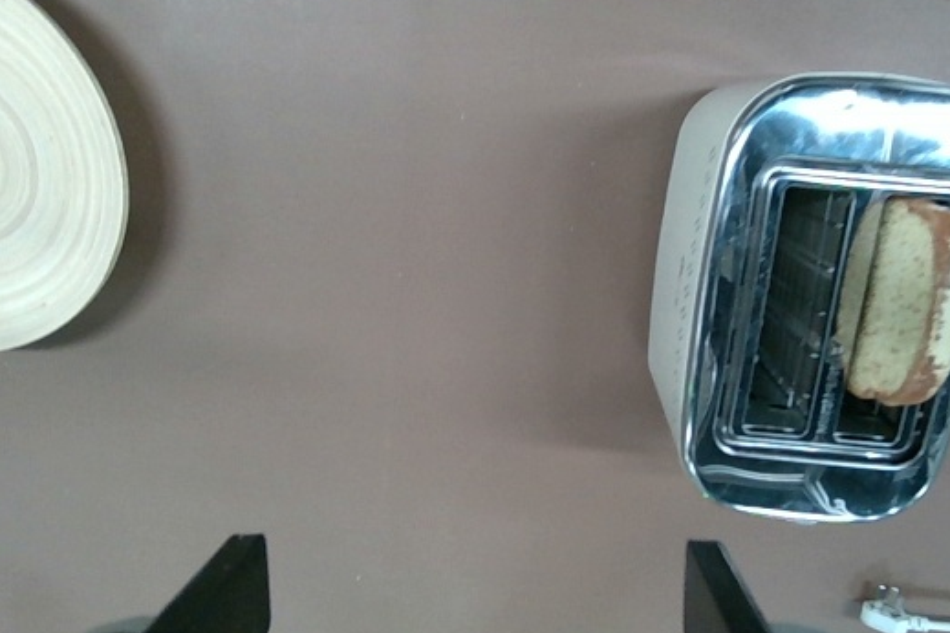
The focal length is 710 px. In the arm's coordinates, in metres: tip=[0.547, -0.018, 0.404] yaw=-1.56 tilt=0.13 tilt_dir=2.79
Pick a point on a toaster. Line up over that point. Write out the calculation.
Toaster: at (784, 161)
Spot straight below the gripper: (534, 251)
Gap right in the image ≈ 0.132 m
Gap up in the image ≈ 0.079 m
Image right, in the arm's axes = (cos(yaw), sin(yaw)) = (cos(-1.56), sin(-1.56)) = (0.011, -1.000)
Image up, in the arm's axes = (-sin(yaw), cos(yaw)) = (1.000, 0.011)
Move = gap right × image right + gap up × image up = 0.132 × (0.011, -1.000) + 0.079 × (1.000, 0.011) = (0.080, -0.131) m
New position = tip + move = (0.547, -0.018) + (0.080, -0.131) = (0.627, -0.149) m
Length of the move = √(0.080² + (-0.131)²) = 0.153 m
Lined up before the move (within 0.02 m)? 0.153 ≥ 0.02, so no
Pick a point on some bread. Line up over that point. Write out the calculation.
Bread: at (905, 295)
Spot straight below the gripper: (534, 251)
Gap right in the image ≈ 0.187 m
Gap up in the image ≈ 0.015 m (as if seen from straight overhead; perspective puts the point's pixel below the landing spot)
Image right, in the arm's axes = (cos(yaw), sin(yaw)) = (cos(-1.56), sin(-1.56)) = (0.011, -1.000)
Image up, in the arm's axes = (-sin(yaw), cos(yaw)) = (1.000, 0.011)
Move = gap right × image right + gap up × image up = 0.187 × (0.011, -1.000) + 0.015 × (1.000, 0.011) = (0.017, -0.187) m
New position = tip + move = (0.547, -0.018) + (0.017, -0.187) = (0.564, -0.205) m
Length of the move = √(0.017² + (-0.187)²) = 0.188 m
Lined up before the move (within 0.02 m)? 0.188 ≥ 0.02, so no
